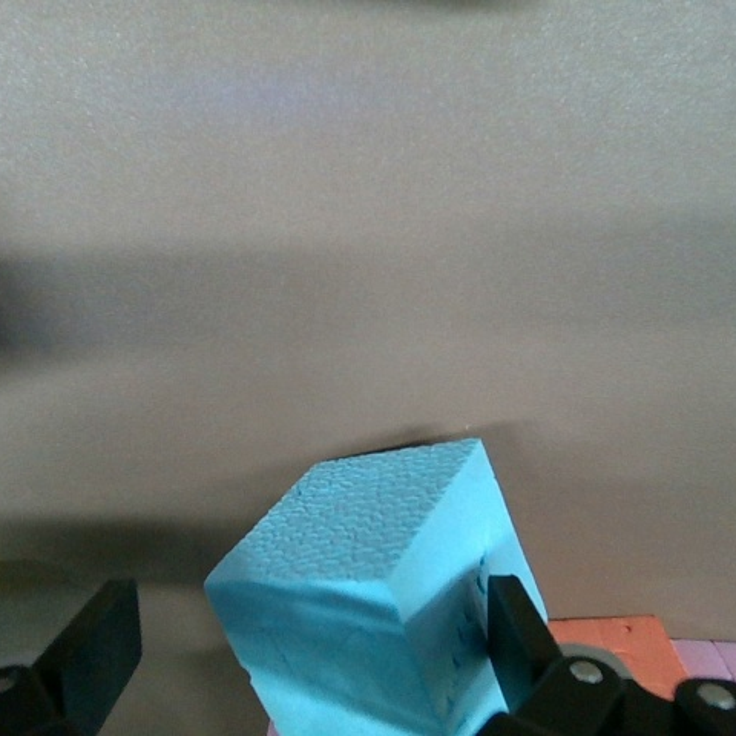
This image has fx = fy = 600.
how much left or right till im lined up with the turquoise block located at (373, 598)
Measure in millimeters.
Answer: Right 14 millimeters.
